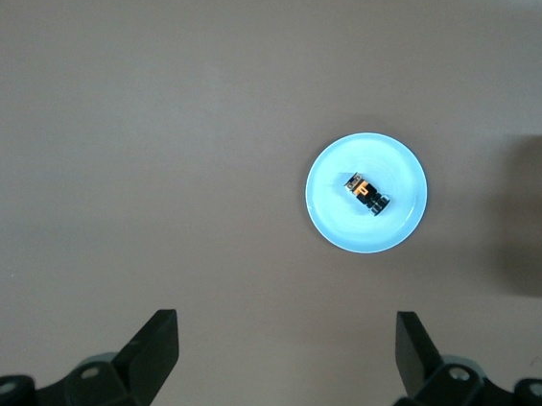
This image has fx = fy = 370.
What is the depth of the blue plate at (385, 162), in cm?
57.0
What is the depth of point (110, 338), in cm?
62.8
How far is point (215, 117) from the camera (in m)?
0.59
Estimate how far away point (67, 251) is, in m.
0.62
